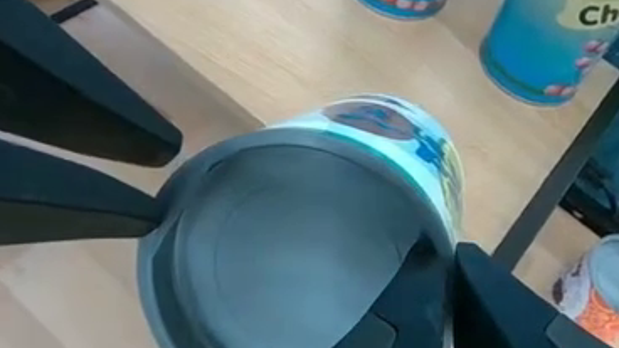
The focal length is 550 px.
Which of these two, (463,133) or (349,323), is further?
(463,133)

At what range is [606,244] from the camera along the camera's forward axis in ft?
1.206

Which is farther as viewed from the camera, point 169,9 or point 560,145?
point 169,9

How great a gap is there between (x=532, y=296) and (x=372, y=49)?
26.0cm

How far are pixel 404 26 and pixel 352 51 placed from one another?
4.2 cm

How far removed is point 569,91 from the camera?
29.9cm

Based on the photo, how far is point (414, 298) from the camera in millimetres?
77

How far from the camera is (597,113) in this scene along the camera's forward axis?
0.267 metres

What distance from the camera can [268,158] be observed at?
109 millimetres

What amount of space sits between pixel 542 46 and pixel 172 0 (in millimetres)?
208

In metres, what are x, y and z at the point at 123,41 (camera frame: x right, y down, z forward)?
(-0.156, -0.114, 0.492)

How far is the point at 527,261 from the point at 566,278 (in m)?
0.035

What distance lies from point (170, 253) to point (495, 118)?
0.231 metres

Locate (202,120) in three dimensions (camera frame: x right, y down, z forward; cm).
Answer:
(-8.4, -4.4, 45.8)

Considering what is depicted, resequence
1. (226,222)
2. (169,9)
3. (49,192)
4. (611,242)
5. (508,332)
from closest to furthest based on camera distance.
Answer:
(508,332), (49,192), (226,222), (169,9), (611,242)

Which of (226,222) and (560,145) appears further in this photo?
(560,145)

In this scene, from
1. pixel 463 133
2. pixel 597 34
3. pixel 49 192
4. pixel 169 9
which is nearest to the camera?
pixel 49 192

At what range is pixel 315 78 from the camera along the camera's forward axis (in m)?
0.303

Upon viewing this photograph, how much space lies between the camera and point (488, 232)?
0.260m

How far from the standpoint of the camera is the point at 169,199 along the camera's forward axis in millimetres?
111

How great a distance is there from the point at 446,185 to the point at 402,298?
5.4cm

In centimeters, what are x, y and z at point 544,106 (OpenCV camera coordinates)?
(13.9, -4.0, 30.6)

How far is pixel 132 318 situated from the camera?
1.223 feet
